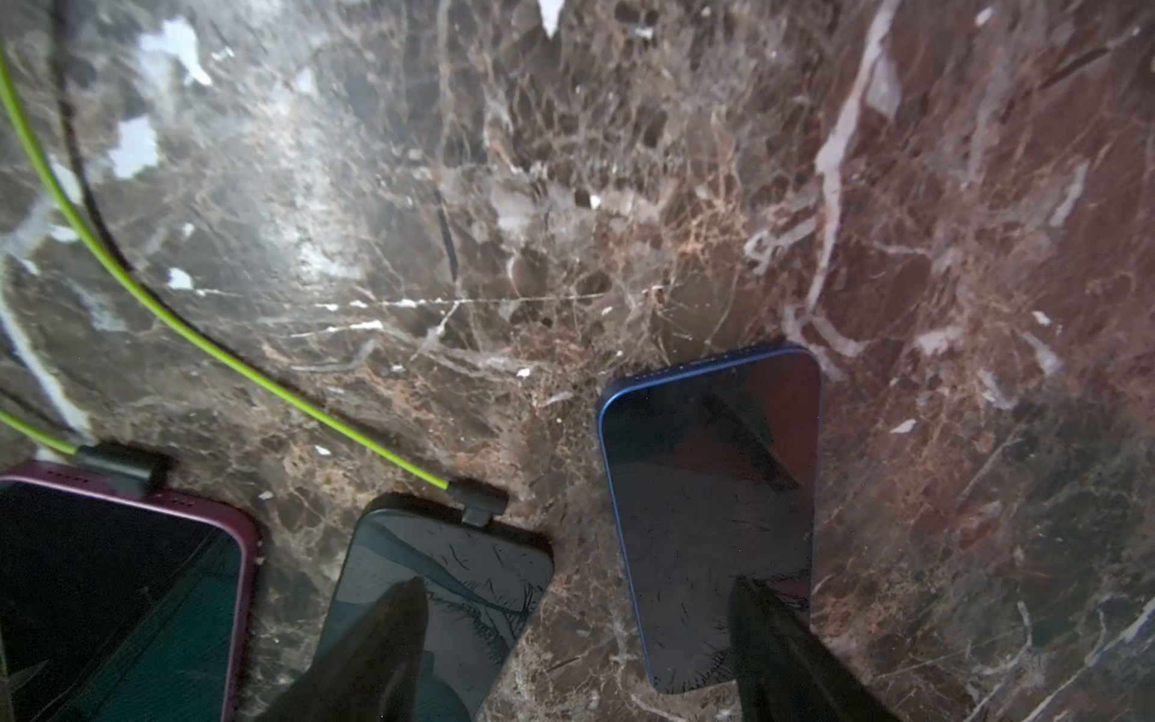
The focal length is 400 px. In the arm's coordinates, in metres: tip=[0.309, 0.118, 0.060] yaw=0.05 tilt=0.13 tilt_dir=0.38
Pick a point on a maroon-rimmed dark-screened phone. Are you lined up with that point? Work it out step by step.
Maroon-rimmed dark-screened phone: at (126, 577)
Going straight down, the gripper lands at: (558, 468)
Offset right in the picture ≈ -0.145 m
Offset up in the picture ≈ -0.028 m
Picture right, in the arm's axes = (cos(yaw), sin(yaw)) = (cos(0.05), sin(0.05)) = (0.999, 0.050)
Picture up, in the arm's axes = (-sin(yaw), cos(yaw)) = (-0.050, 0.999)
Move = offset right × picture right + offset up × picture up = -0.145 × (0.999, 0.050) + (-0.028) × (-0.050, 0.999) = (-0.143, -0.035) m
Goal = tip + move = (0.309, 0.118) + (-0.143, -0.035) = (0.166, 0.083) m
Length of the move = √((-0.143)² + (-0.035)²) = 0.147 m
Lined up (within 0.02 m)? 0.147 ≥ 0.02, so no
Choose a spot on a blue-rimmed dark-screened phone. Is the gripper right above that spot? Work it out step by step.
Blue-rimmed dark-screened phone: at (707, 429)
Going straight down, the gripper lands at: (558, 468)
Offset right in the picture ≈ 0.047 m
Offset up in the picture ≈ 0.017 m
Picture right, in the arm's axes = (cos(yaw), sin(yaw)) = (cos(0.05), sin(0.05)) = (0.999, 0.050)
Picture up, in the arm's axes = (-sin(yaw), cos(yaw)) = (-0.050, 0.999)
Move = offset right × picture right + offset up × picture up = 0.047 × (0.999, 0.050) + 0.017 × (-0.050, 0.999) = (0.046, 0.019) m
Goal = tip + move = (0.309, 0.118) + (0.046, 0.019) = (0.355, 0.137) m
Length of the move = √(0.046² + 0.019²) = 0.050 m
Lined up (within 0.02 m)? 0.050 ≥ 0.02, so no
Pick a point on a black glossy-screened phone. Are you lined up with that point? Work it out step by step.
Black glossy-screened phone: at (483, 570)
Going straight down, the gripper lands at: (558, 468)
Offset right in the picture ≈ -0.029 m
Offset up in the picture ≈ -0.036 m
Picture right, in the arm's axes = (cos(yaw), sin(yaw)) = (cos(0.05), sin(0.05)) = (0.999, 0.050)
Picture up, in the arm's axes = (-sin(yaw), cos(yaw)) = (-0.050, 0.999)
Move = offset right × picture right + offset up × picture up = -0.029 × (0.999, 0.050) + (-0.036) × (-0.050, 0.999) = (-0.027, -0.037) m
Goal = tip + move = (0.309, 0.118) + (-0.027, -0.037) = (0.282, 0.081) m
Length of the move = √((-0.027)² + (-0.037)²) = 0.046 m
Lined up (within 0.02 m)? 0.046 ≥ 0.02, so no
